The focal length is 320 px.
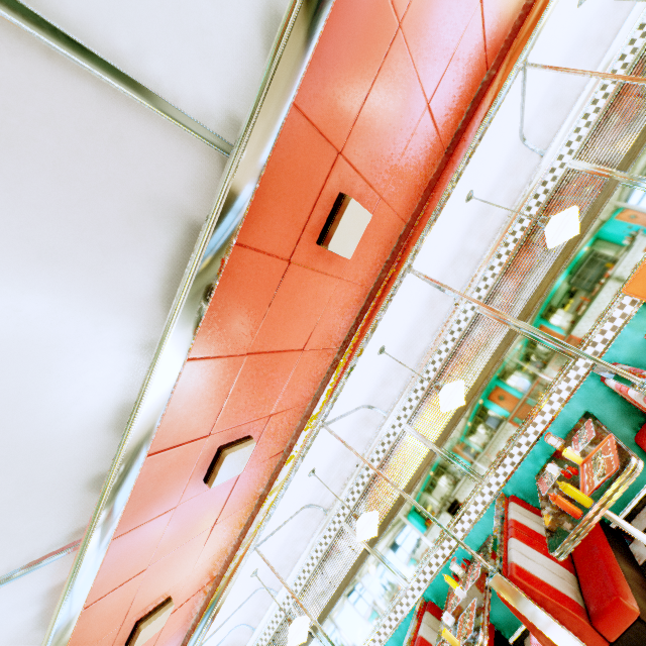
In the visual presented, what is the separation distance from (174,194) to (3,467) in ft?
3.74

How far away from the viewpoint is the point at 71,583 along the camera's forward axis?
161 cm

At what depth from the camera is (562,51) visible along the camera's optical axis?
3506 mm

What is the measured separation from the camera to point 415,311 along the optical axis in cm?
433

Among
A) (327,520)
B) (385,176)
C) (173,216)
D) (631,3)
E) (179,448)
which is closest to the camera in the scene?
(173,216)

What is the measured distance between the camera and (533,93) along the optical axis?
3465 mm

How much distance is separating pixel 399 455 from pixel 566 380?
2.41 meters

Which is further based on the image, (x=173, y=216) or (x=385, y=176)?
(x=385, y=176)

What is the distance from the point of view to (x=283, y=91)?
1.12 metres

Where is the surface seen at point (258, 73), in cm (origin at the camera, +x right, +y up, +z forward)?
(-22, 87, 112)

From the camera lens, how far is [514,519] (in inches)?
141

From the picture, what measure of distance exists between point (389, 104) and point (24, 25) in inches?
68.3

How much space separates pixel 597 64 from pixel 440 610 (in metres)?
7.18

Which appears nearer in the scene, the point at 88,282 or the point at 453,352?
the point at 88,282

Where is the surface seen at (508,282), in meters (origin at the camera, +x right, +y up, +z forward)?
(2.40, 0.53, 4.19)

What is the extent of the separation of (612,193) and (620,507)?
3.54 metres

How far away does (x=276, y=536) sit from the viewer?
15.8ft

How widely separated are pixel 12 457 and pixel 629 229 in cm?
545

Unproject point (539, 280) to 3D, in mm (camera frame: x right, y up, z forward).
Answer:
(2700, 535, 4027)

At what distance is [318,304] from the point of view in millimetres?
2479

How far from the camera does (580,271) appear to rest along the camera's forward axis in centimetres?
388

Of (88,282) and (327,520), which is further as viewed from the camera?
(327,520)

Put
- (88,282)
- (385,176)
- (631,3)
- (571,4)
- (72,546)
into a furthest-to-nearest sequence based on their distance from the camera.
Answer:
(631,3) > (571,4) > (385,176) > (72,546) > (88,282)
